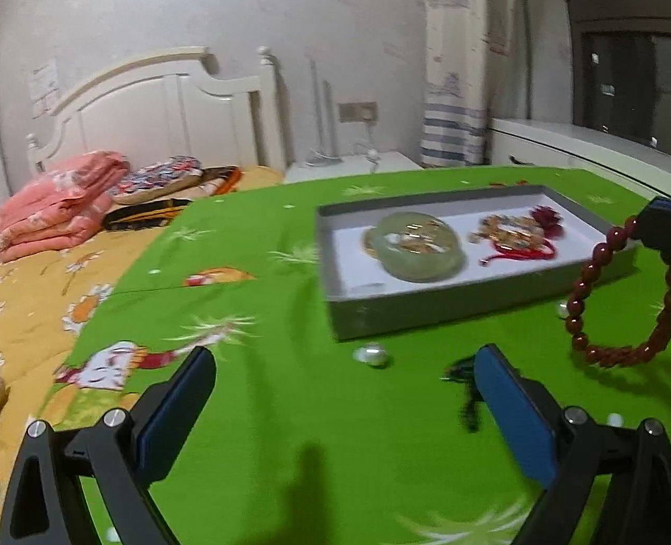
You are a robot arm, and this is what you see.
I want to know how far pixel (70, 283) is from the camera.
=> 69.2 cm.
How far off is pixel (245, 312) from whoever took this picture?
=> 24.8 cm.
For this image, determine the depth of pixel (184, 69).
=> 114.1 cm.
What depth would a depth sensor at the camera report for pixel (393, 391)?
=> 17.2 cm.
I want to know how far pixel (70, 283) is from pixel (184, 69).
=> 105.2 cm.
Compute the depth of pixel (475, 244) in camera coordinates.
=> 29.4 cm.
